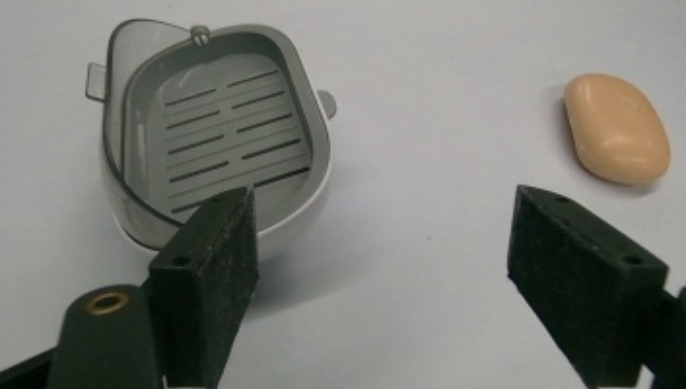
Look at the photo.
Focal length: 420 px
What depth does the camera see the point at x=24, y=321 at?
162 millimetres.

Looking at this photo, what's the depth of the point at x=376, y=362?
170 millimetres.

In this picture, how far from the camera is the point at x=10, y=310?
164 millimetres.

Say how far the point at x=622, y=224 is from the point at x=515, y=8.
235 millimetres.

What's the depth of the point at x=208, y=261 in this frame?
72 millimetres.

